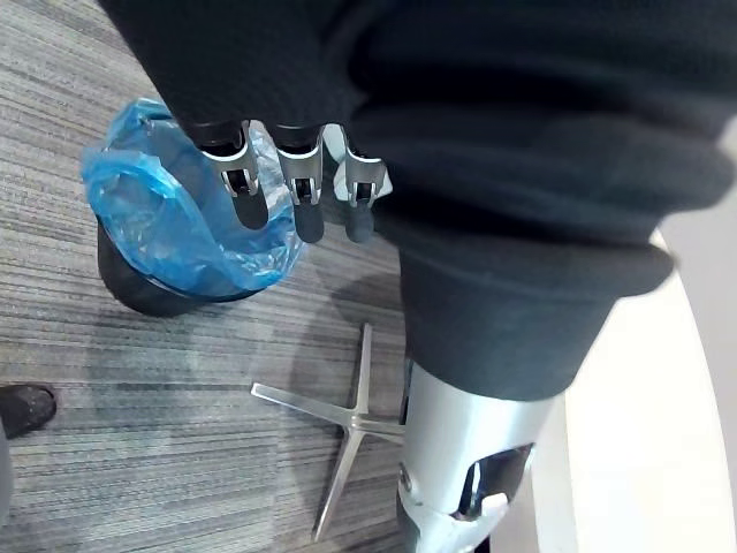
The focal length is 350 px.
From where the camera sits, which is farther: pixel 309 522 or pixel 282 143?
pixel 309 522

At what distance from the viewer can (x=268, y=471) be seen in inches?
27.47

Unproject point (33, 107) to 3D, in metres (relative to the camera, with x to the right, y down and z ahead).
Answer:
(-0.591, -0.310, 0.591)

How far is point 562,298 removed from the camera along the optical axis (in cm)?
6.4

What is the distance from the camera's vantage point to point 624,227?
0.063 metres

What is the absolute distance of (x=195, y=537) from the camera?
2.025 feet

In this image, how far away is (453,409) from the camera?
3.25 inches

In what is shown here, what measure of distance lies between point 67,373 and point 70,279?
0.154 metres

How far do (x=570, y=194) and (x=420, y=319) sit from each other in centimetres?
3.7

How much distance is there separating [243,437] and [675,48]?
30.43 inches

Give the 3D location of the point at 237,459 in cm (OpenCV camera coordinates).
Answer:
(-26.8, 32.7, 66.9)

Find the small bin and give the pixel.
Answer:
[143,288]

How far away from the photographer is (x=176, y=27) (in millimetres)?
65

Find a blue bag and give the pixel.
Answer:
[167,213]

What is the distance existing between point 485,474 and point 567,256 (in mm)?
62

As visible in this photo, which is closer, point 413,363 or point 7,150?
point 413,363

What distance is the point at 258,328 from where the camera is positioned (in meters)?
0.741

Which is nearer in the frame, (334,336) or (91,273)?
(91,273)

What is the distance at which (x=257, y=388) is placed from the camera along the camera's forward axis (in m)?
0.718
